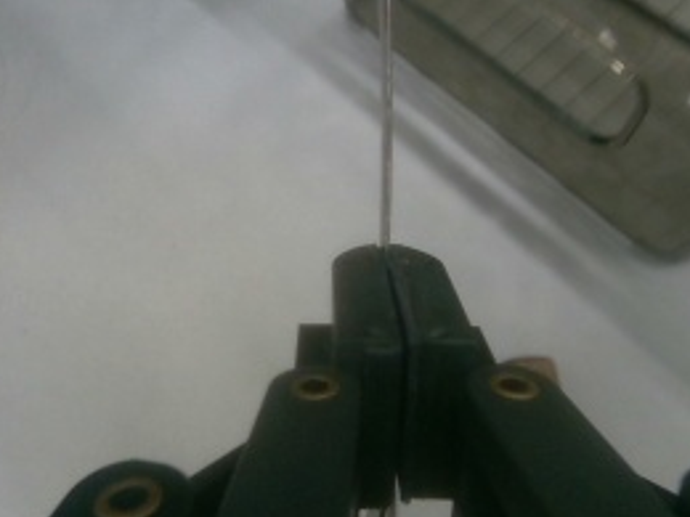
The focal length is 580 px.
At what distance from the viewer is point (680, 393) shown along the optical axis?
0.535 feet

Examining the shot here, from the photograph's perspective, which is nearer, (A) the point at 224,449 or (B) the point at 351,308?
(B) the point at 351,308

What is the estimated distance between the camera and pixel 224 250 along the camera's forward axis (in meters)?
0.19

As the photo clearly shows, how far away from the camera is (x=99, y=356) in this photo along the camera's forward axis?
0.18 meters

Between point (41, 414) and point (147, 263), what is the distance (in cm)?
5.7

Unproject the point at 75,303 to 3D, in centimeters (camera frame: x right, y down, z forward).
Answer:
(-9.0, 1.5, 19.0)

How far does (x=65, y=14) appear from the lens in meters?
0.23

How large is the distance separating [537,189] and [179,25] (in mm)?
152

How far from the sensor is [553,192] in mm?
188

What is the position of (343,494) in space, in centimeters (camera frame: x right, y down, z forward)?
(0.0, 2.2, 5.4)

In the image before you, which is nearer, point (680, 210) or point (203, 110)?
point (680, 210)

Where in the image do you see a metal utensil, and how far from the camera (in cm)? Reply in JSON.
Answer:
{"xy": [386, 94], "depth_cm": 20.3}

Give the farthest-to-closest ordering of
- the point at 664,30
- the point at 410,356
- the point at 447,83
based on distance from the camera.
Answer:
1. the point at 447,83
2. the point at 664,30
3. the point at 410,356

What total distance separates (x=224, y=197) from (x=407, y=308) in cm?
12.5

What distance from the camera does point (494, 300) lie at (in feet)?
0.58

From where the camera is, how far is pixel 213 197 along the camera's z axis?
19.9 cm

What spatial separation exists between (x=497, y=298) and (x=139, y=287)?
115mm

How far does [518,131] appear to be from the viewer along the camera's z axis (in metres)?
0.18
